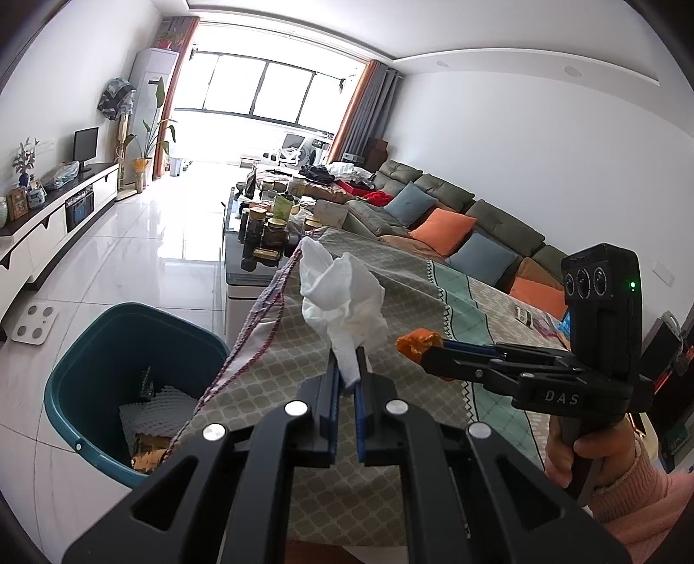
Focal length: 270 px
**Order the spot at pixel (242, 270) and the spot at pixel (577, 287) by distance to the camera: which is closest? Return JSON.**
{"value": "spot at pixel (577, 287)"}

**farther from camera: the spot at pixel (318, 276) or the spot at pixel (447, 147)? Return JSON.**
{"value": "spot at pixel (447, 147)"}

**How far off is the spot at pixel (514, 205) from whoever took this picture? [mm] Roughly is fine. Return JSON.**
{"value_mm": 1793}

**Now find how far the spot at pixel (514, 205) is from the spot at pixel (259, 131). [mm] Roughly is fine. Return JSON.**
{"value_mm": 4065}

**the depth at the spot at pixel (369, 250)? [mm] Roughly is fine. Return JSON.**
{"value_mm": 449}

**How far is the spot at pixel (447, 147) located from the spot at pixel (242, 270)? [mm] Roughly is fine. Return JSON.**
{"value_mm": 2517}

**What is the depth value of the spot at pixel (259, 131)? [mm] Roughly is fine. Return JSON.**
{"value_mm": 3829}

